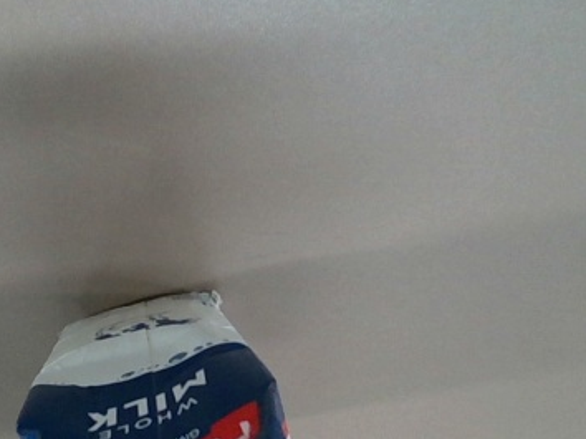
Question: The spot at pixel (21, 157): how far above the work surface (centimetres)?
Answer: It's 0.0 cm up.

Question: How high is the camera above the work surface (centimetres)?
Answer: The camera is at 27.6 cm.

